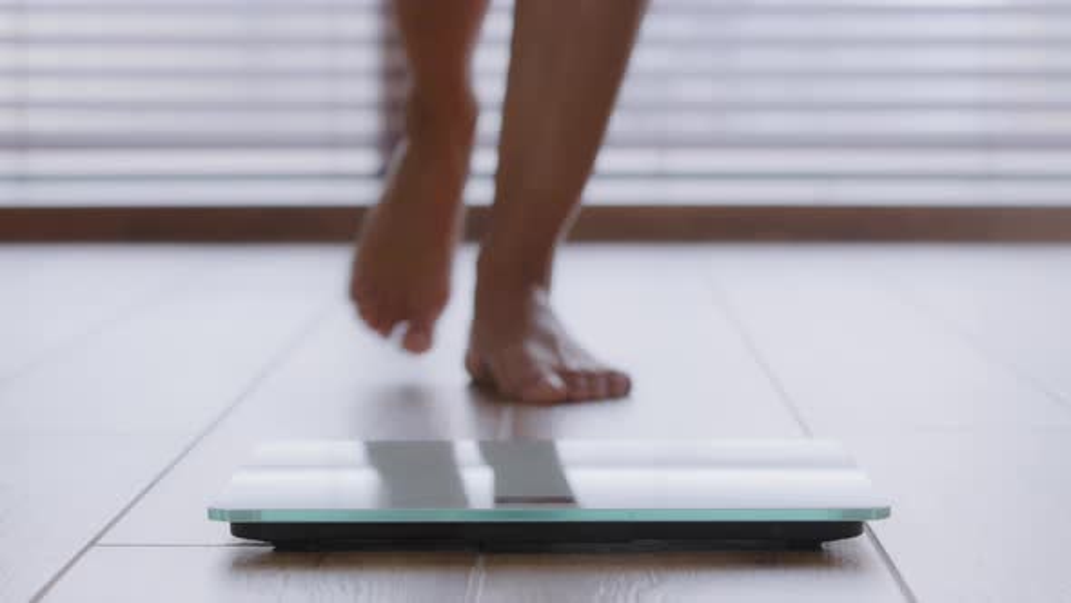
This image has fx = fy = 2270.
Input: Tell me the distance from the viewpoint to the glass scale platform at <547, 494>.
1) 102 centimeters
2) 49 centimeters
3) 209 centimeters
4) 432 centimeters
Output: 1
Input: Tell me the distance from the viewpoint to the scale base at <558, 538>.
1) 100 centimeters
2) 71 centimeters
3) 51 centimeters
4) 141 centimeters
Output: 1
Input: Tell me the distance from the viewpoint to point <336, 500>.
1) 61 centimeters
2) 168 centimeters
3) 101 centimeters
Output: 3
